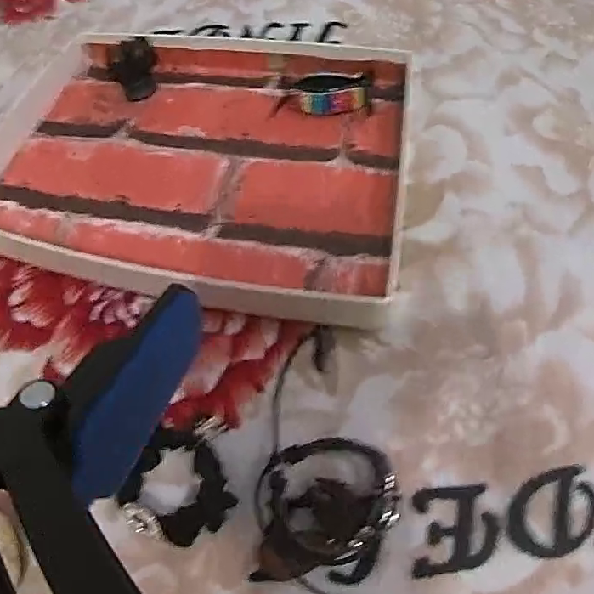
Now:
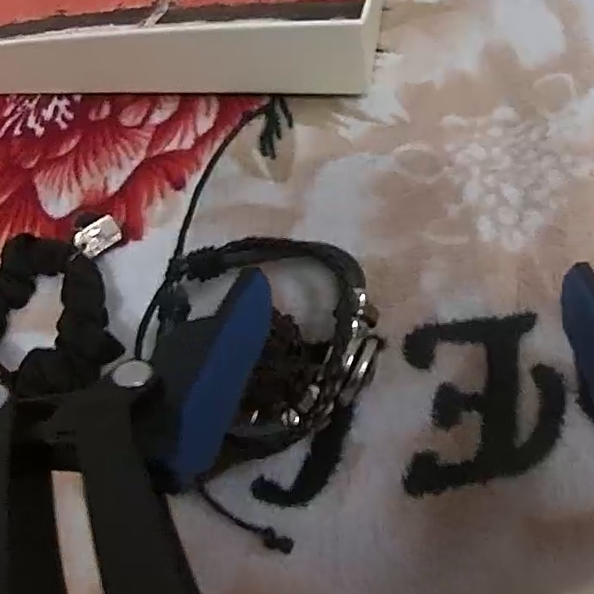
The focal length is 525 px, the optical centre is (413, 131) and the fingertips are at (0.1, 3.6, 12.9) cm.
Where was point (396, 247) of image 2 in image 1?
[407, 442]
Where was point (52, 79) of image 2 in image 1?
[134, 283]
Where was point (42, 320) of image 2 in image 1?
[171, 478]
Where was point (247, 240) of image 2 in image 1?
[318, 441]
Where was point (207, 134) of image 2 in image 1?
[273, 348]
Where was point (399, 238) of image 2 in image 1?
[409, 437]
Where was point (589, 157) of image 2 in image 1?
[529, 389]
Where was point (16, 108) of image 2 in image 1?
[102, 296]
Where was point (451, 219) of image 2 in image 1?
[440, 425]
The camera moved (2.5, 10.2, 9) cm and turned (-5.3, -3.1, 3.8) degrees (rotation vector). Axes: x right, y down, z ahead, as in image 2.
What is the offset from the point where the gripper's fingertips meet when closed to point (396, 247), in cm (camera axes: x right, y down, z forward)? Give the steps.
Match in image 1: (407, 442)
Lens distortion: too large to triangulate
Depth by eye ≈ 15.9 cm
Right of the camera = (x − centre x) × depth / focal length = (396 − 413) × 15.9 / 525 = -0.5 cm
Down from the camera = (y − centre y) × depth / focal length = (247 − 131) × 15.9 / 525 = 3.5 cm
From the fingertips = (right, down, depth) − fingertips = (-0.5, 3.5, 15.9) − (0.1, 3.6, 12.9) = (-0.6, -0.1, 3.0) cm
If I closed now, would that point be between the fingertips? no
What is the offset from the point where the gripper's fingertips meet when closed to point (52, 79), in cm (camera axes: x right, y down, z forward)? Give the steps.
Match in image 1: (134, 283)
Lens distortion: too large to triangulate
Depth by eye ≈ 20.2 cm
Right of the camera ≈ -16.9 cm
Down from the camera ≈ -2.4 cm
From the fingertips = (right, down, depth) − fingertips = (-16.9, -2.4, 20.2) − (0.1, 3.6, 12.9) = (-17.0, -6.0, 7.3) cm
If I closed now, would that point be between the fingertips? no
